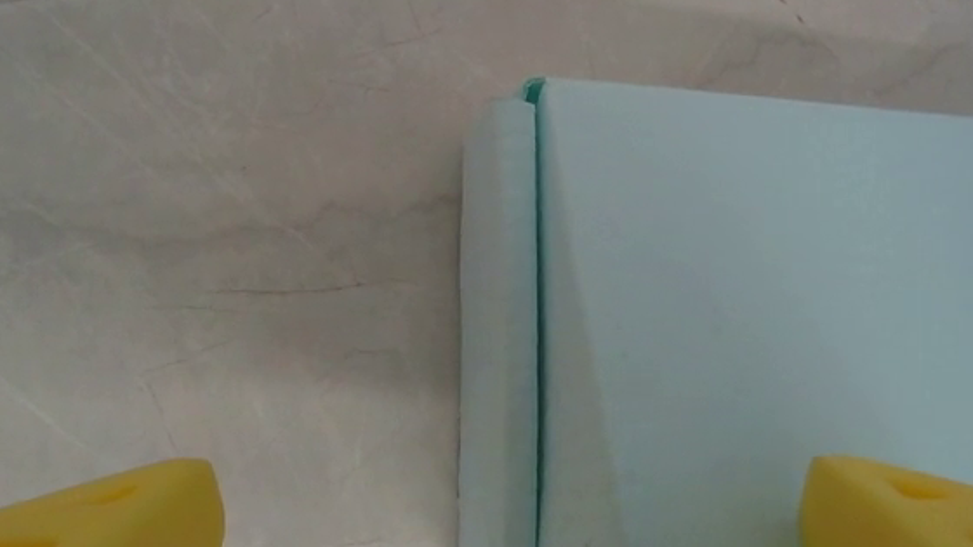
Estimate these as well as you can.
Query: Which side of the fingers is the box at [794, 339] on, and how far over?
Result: Approximately 1.8 inches right.
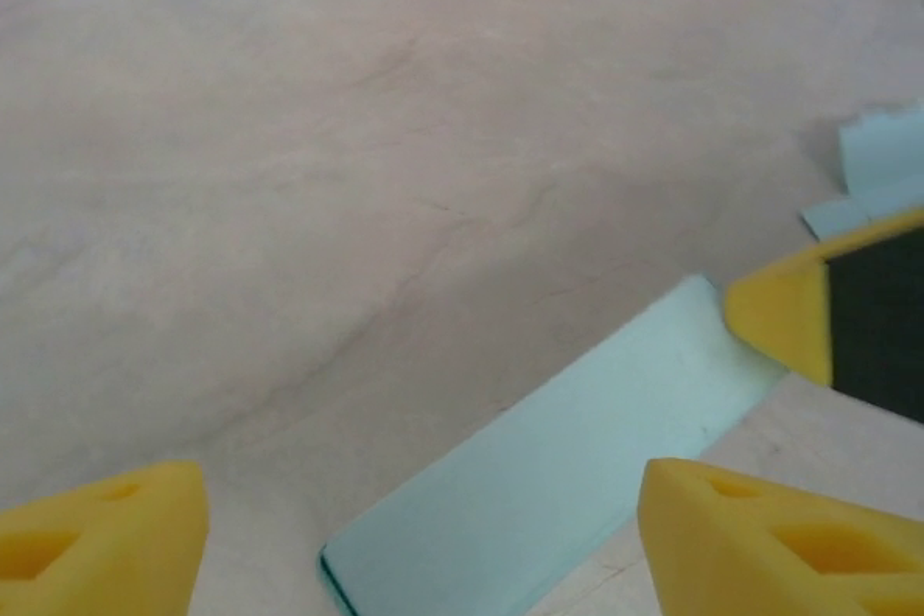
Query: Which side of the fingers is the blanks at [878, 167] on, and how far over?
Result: Approximately 11.0 inches right.
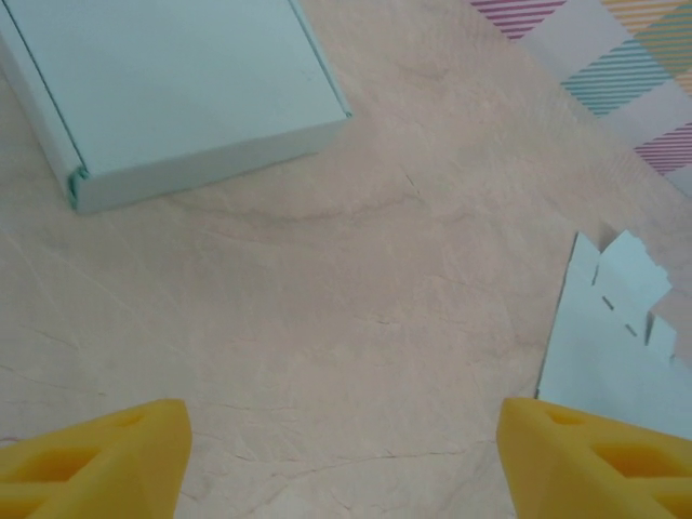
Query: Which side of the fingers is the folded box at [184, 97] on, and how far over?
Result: Approximately 2.9 inches left.
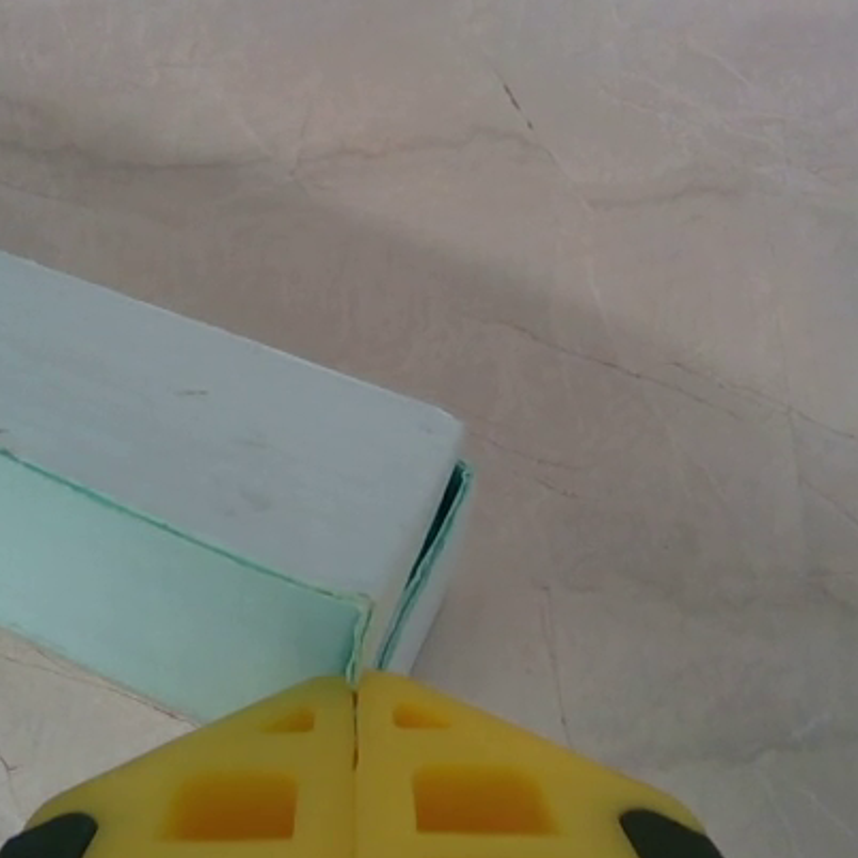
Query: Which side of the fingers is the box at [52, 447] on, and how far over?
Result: Approximately 1.4 inches left.
